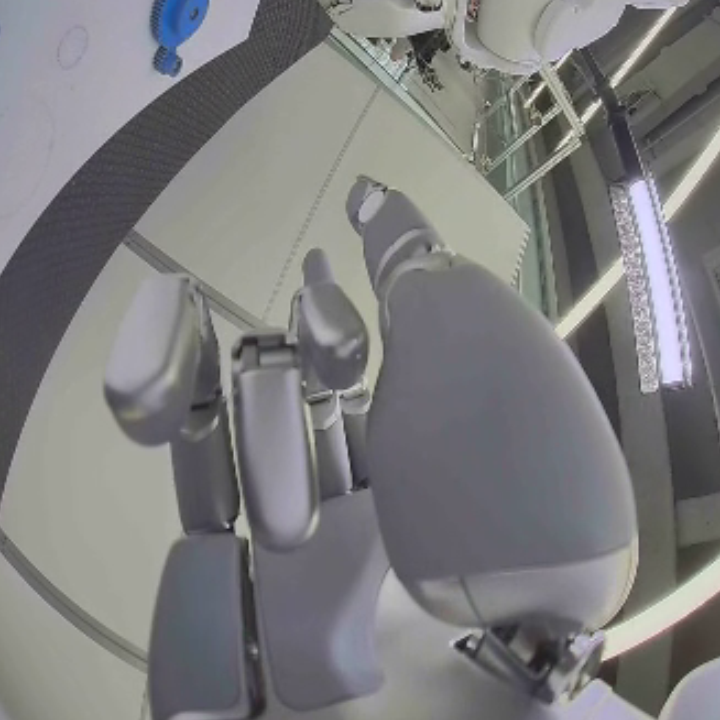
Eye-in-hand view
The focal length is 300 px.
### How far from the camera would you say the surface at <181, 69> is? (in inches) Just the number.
8.8

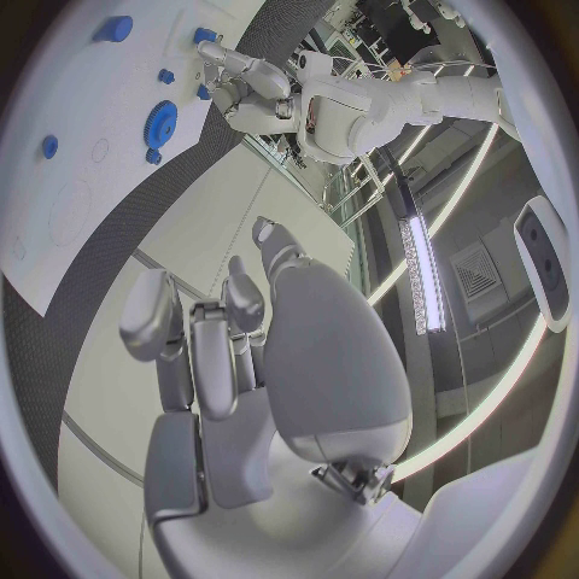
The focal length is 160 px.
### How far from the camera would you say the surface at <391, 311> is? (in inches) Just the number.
91.3

